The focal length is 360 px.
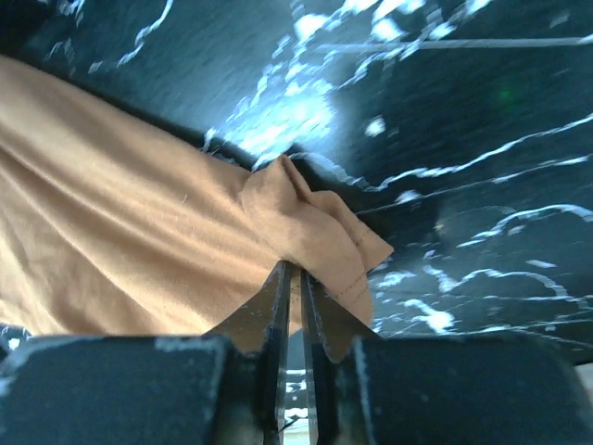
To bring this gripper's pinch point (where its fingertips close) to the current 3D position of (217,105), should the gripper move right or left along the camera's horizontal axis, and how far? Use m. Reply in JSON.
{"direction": "left", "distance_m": 0.028}

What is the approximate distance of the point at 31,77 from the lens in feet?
0.458

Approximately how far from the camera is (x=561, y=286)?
12.6 cm

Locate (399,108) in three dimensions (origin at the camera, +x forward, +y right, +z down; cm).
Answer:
(11.3, 3.1, -3.7)

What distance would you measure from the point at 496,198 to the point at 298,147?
2.69 inches

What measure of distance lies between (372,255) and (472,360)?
0.341 feet

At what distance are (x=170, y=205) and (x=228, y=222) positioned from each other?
0.98 inches

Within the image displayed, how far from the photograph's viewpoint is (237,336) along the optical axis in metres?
0.079

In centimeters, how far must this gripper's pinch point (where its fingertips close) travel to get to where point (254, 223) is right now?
3.0

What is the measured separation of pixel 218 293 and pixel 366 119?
92mm

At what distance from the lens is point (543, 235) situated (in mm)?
120

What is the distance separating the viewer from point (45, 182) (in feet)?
0.516

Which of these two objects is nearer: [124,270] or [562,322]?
[562,322]

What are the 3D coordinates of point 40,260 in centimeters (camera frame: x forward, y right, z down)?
(17.5, -12.7, 1.7)

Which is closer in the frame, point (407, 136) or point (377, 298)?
point (407, 136)

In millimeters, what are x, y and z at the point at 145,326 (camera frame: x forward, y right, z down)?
(183, -79, 51)

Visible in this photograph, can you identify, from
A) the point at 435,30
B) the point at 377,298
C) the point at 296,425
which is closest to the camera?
the point at 435,30

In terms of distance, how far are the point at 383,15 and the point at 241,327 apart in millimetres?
94

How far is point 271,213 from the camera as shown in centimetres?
12.5

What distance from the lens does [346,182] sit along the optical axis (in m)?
0.130

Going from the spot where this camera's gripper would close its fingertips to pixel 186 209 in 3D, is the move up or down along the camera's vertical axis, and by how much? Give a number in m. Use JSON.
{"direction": "up", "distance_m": 0.026}

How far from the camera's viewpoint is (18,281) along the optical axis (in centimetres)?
18.3

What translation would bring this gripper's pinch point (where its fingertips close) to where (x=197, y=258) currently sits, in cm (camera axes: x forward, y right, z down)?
(0.4, -4.1, -0.6)

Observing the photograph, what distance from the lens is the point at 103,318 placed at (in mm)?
183

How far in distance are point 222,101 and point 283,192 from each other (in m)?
0.039

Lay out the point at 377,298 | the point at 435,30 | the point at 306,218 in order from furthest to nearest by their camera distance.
the point at 377,298, the point at 306,218, the point at 435,30

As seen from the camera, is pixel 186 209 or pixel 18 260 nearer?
pixel 186 209
